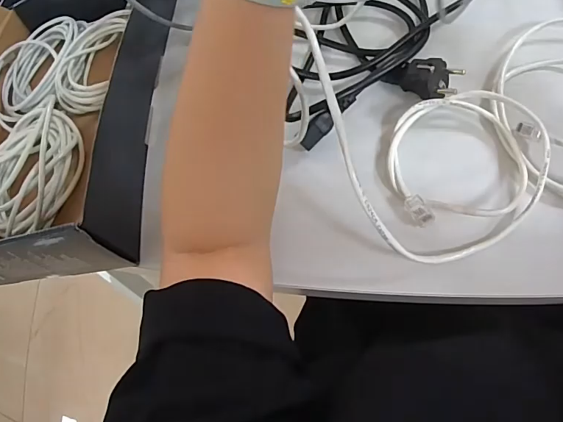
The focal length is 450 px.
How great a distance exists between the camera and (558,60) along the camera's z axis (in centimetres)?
31.4

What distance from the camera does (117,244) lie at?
1.103 ft

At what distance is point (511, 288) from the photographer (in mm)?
262

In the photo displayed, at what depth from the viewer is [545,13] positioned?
342mm

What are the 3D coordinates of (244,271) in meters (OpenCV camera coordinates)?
(-0.022, 0.035, 0.264)

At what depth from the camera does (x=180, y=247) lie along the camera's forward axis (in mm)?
270

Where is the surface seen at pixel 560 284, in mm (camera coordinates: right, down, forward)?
(177, 52, 252)

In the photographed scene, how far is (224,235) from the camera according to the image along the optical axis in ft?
0.861

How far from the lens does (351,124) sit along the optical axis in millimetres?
347

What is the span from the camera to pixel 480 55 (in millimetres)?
344

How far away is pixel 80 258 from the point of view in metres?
0.320
